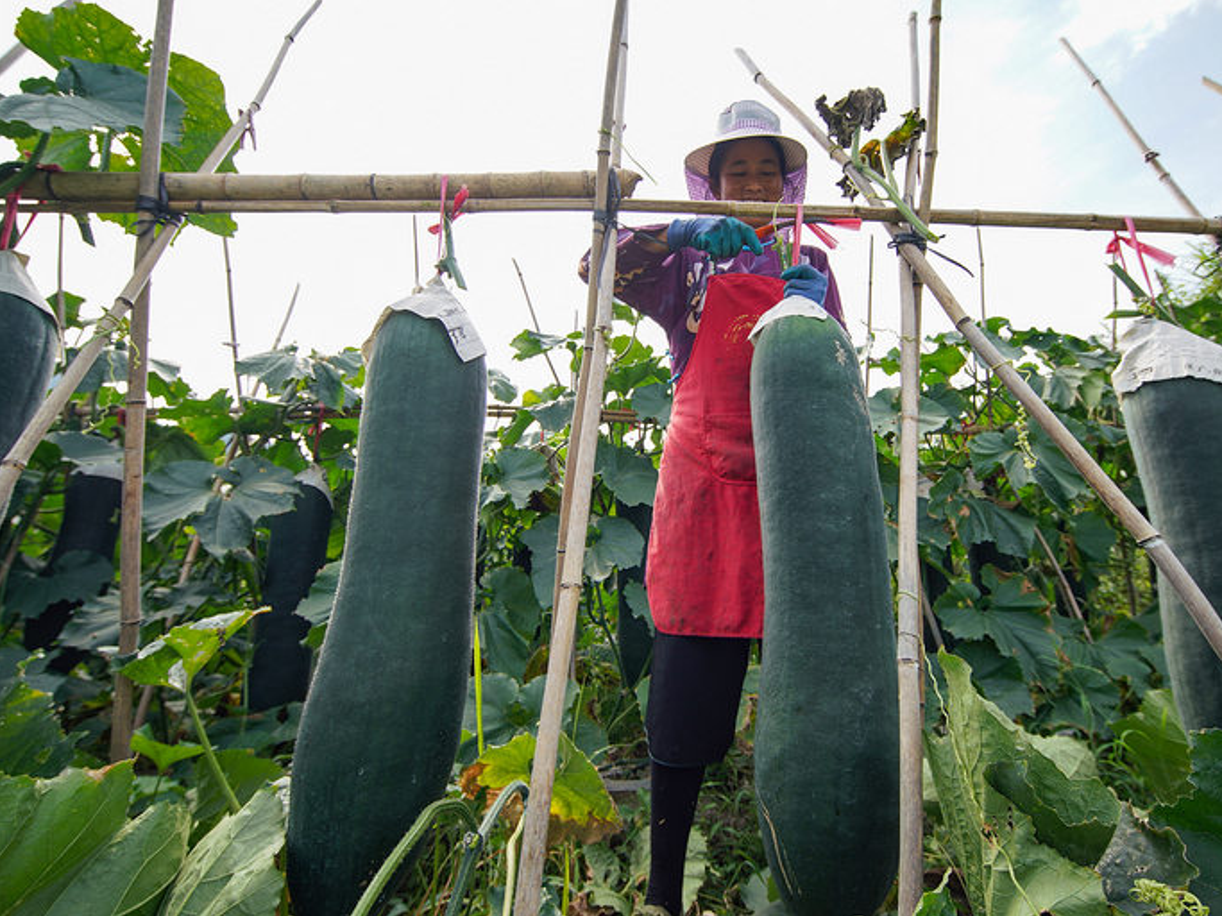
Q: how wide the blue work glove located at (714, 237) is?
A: 0.09 m
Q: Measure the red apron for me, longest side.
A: 0.84 m
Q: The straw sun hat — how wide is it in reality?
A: 0.32 m
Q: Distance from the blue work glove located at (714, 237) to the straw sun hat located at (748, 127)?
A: 0.47 m
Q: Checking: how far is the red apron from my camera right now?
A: 1.98 m
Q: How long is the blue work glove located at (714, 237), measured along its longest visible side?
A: 0.20 m
